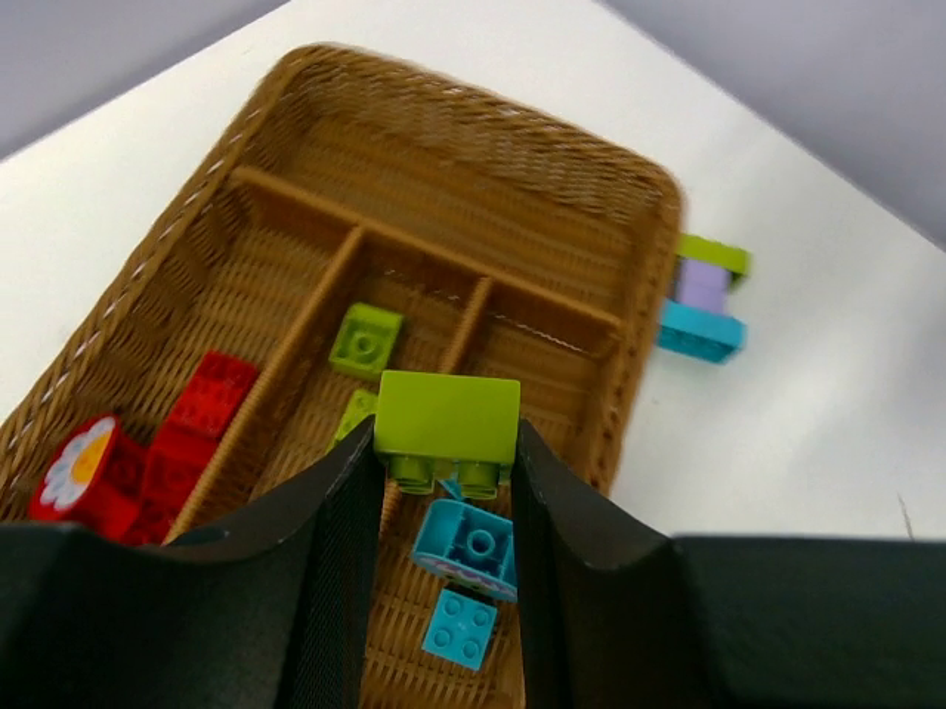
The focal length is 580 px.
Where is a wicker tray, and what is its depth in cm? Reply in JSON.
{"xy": [373, 180], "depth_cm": 42.2}
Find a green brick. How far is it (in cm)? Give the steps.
Location: (370, 328)
Opposite edges: (353, 375), (376, 307)
Span in pixels = sqrt((376 - 353)**2 + (375 - 307)**2) = 72 px
Actual span ~ 4.5 cm
Depth = focal length * actual span / span in pixels = 580 * 4.5 / 72 = 36.2 cm
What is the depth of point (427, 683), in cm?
30.7
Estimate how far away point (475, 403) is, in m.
0.13
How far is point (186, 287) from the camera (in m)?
0.36
